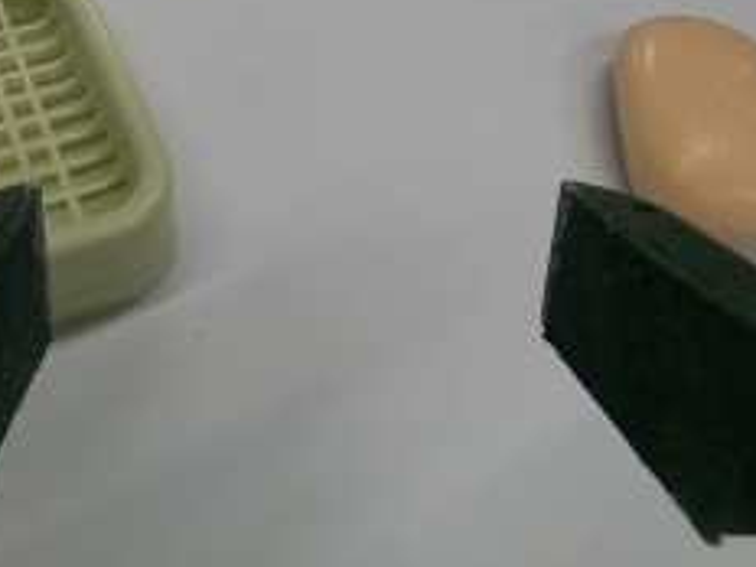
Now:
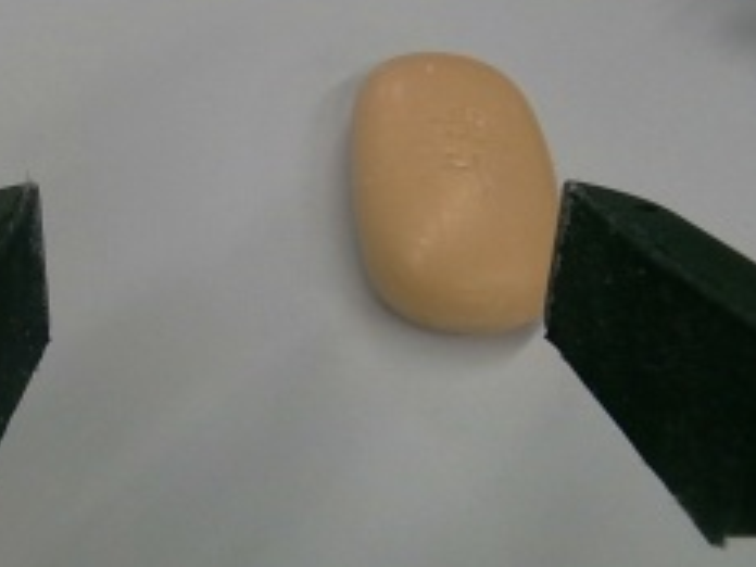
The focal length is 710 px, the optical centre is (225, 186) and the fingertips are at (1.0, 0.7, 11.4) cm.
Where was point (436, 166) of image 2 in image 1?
[706, 97]
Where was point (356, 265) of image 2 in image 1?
[621, 172]
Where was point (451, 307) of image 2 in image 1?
[717, 213]
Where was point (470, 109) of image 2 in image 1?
[734, 59]
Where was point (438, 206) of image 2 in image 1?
[711, 126]
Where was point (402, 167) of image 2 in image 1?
[673, 95]
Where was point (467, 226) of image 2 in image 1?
[735, 147]
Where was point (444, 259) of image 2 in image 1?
[714, 169]
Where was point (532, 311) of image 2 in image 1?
out of view
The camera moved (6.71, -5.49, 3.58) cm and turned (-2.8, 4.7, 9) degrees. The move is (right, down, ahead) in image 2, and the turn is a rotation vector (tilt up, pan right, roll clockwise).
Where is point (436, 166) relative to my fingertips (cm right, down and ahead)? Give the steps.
Match in image 1: (706, 97)
Lens distortion: small
With the camera's turn undone = (706, 97) rotated by (2.8, -4.7, -9) degrees = (608, 0)
Shift in x = 608 − 436 = 172 px
Pixels from centre = 608 − 225 = 383 px
Depth = (focal length × move right − pixels from centre × move ahead) ÷ shift = (710 × 6.71 − 383 × 3.58) ÷ 172 = (4764.1 − 1371.14) ÷ 172 = 3392.96 ÷ 172 = 19.7 cm
Right of the camera = (x − centre x) × depth ÷ focal length = (436 − 225) × 19.7 ÷ 710 = 5.9 cm
Down from the camera = (y − centre y) × depth ÷ focal length = (166 − 186) × 19.7 ÷ 710 = -0.6 cm
Offset = (right, down, depth) − fingertips = (5.9, -0.6, 19.7) − (1.0, 0.7, 11.4) = (4.9, -1.3, 8.3) cm
Between the fingers? no
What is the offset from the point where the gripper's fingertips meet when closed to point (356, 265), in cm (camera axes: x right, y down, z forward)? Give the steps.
Match in image 1: (621, 172)
Lens distortion: small
With the camera's turn undone = (621, 172) rotated by (2.8, -4.7, -9) degrees = (540, 83)
Shift in x = 540 − 356 = 184 px
Pixels from centre = 540 − 225 = 315 px
Depth = (focal length × move right − pixels from centre × move ahead) ÷ shift = (710 × 6.71 − 315 × 3.58) ÷ 184 = (4764.1 − 1127.7) ÷ 184 = 3636.4 ÷ 184 = 19.8 cm
Right of the camera = (x − centre x) × depth ÷ focal length = (356 − 225) × 19.8 ÷ 710 = 3.7 cm
Down from the camera = (y − centre y) × depth ÷ focal length = (265 − 186) × 19.8 ÷ 710 = 2.2 cm
Offset = (right, down, depth) − fingertips = (3.7, 2.2, 19.8) − (1.0, 0.7, 11.4) = (2.7, 1.5, 8.4) cm
Between the fingers? no
